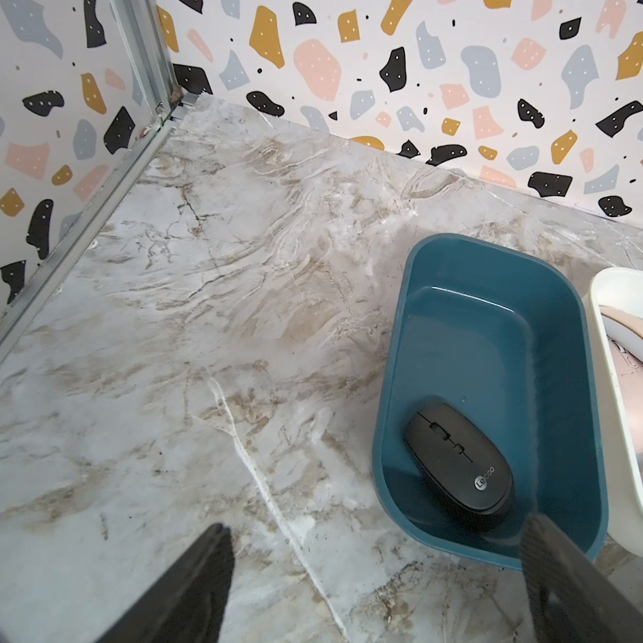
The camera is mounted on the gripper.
Q: To turn away from the black mouse, should the wrist camera pan left or right? Answer in JSON.
A: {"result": "left"}
Q: To back off from the black mouse, should the gripper head right or left in the camera's view? Answer in JSON.
A: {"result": "left"}
